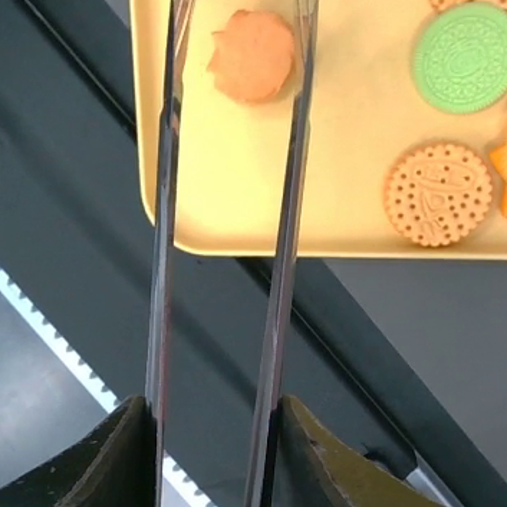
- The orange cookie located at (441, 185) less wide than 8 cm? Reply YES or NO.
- YES
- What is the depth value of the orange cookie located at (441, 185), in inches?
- Close to 10.2 in.
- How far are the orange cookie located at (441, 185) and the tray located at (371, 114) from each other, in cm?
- About 4.8 cm apart.
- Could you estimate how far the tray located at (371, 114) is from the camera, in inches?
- That's 10.6 in.
